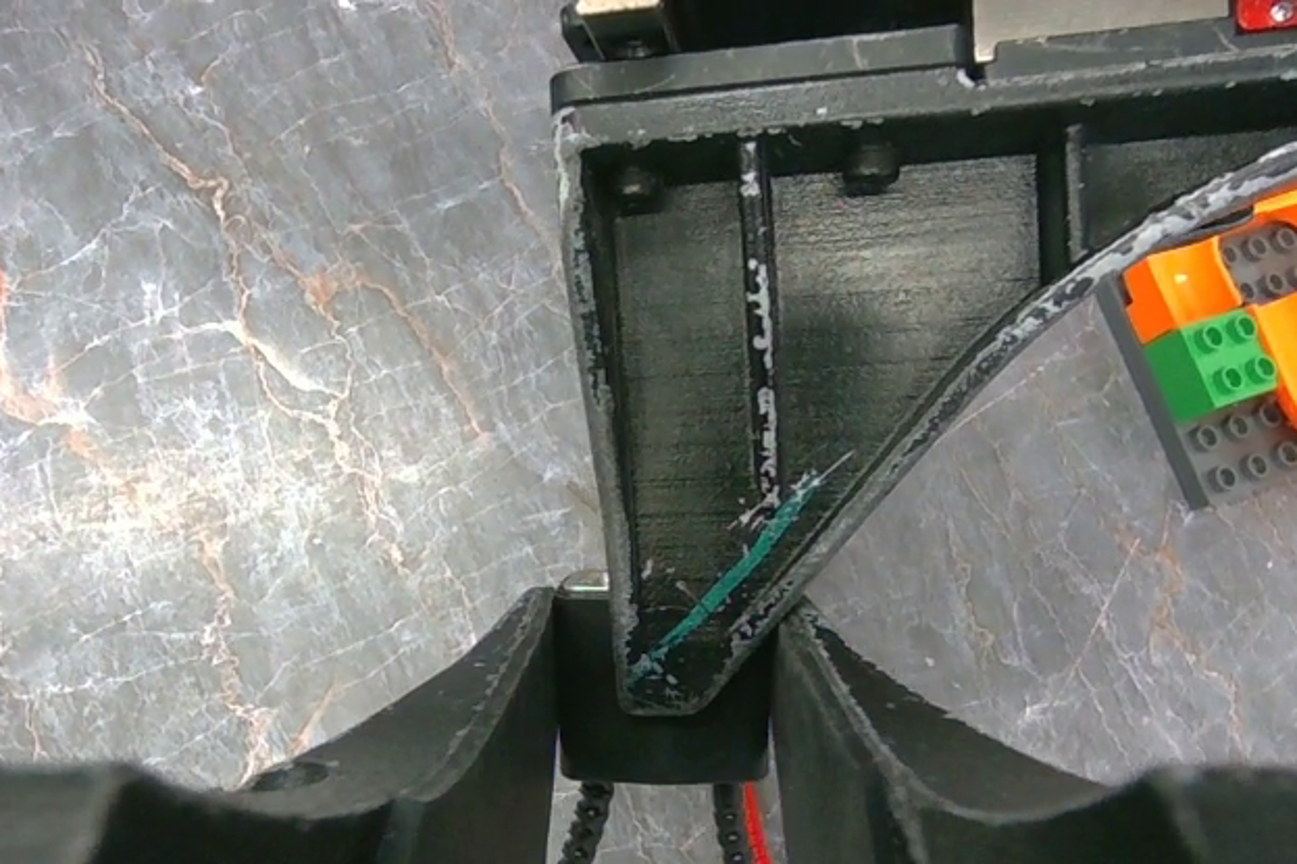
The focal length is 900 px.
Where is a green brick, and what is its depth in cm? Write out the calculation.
Position in the image: (1210, 363)
Edge pixels: (1197, 326), (1226, 404)
Size in the image = √((1226 − 1197)² + (404 − 326)²) = 83 px
Actual size ≈ 2.9 cm
Distance = focal length × actual size ÷ size in the image = 900 × 2.9 ÷ 83 = 31.4 cm
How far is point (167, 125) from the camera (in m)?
0.279
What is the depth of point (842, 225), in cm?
11.7
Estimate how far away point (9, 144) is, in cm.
26.6
